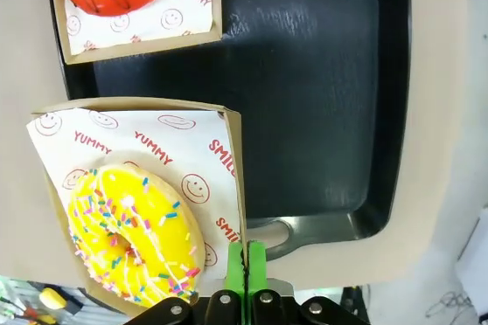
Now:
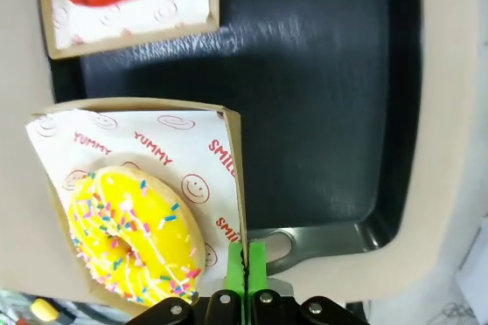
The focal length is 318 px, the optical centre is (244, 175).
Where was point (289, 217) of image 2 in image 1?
[286, 208]
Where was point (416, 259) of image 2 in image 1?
[407, 247]
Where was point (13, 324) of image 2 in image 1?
[21, 313]
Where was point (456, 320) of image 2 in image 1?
[454, 309]
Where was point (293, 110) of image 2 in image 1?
[290, 109]
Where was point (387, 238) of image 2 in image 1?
[378, 227]
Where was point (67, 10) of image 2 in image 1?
[80, 19]
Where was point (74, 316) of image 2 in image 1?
[82, 304]
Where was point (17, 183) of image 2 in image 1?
[31, 177]
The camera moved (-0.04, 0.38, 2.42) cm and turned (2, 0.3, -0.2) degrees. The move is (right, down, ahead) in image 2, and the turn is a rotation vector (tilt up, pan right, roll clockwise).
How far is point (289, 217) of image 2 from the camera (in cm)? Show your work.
Match in image 1: (286, 208)
Lens distortion: small
Without the rotation = (286, 208) rotated by (-2, -0.3, 0.2) degrees = (284, 219)
Shift in x = 284 - 289 = -5 px, too small to triangulate
Estimated depth ≈ 29.1 cm
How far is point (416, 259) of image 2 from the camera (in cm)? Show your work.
Match in image 1: (407, 247)
Lens distortion: too large to triangulate
Estimated depth ≈ 32.3 cm
